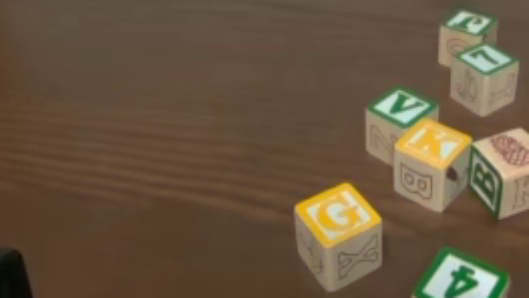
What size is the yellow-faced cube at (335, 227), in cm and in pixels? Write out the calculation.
Physical size ≈ 4.1 cm
Edges: (318, 193), (359, 276)
Apparent size = sqrt((359 - 318)^2 + (276 - 193)^2) = 93 px
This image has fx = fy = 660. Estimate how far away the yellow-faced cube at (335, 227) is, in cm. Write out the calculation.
Depth = focal length * physical size / apparent size = 660 * 4.1 / 93 = 29.1 cm
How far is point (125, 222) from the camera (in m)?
0.334
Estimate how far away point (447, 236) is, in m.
0.318
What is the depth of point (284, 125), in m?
0.398
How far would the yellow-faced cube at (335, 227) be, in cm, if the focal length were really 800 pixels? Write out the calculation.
Depth = focal length * physical size / apparent size = 800 * 4.1 / 93 = 35.3 cm
